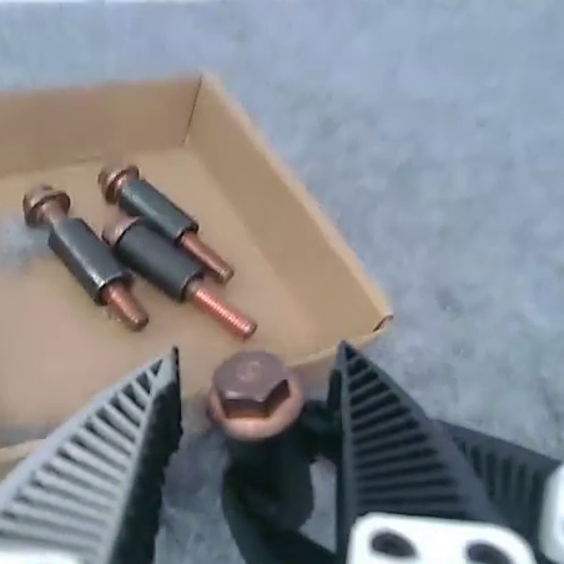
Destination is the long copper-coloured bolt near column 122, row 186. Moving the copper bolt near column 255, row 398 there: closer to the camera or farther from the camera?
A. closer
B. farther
B. farther
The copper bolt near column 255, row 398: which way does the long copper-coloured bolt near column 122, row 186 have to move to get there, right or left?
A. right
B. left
A. right
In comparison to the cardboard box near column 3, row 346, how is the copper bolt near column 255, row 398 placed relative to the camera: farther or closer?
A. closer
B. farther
A. closer
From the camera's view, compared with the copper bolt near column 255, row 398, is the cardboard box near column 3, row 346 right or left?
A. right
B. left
B. left
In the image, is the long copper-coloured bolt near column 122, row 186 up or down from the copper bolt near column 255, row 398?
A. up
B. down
A. up
